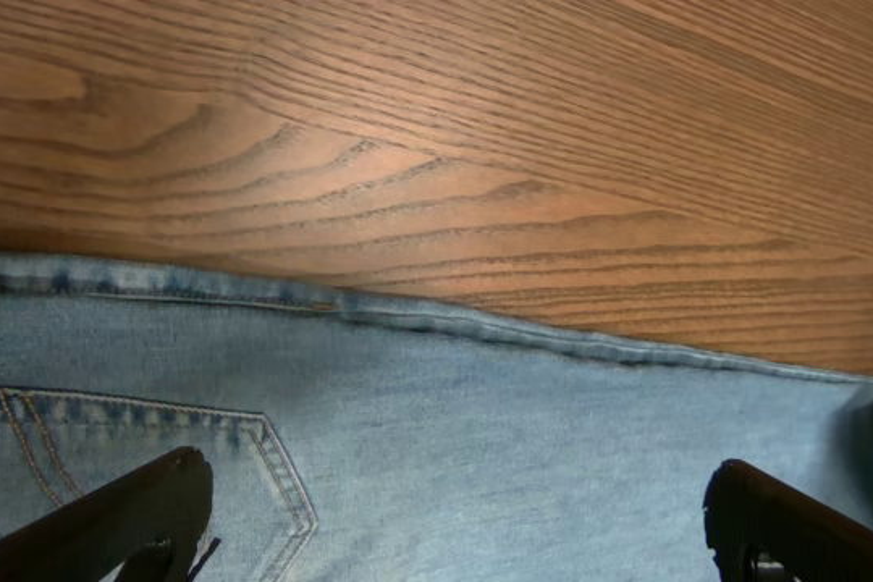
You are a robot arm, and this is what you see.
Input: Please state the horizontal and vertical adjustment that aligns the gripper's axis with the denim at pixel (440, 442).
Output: left by 0.011 metres, down by 0.110 metres
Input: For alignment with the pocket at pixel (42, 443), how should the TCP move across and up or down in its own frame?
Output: left by 0.158 metres, down by 0.065 metres
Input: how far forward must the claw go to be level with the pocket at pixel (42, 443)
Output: about 0.080 metres
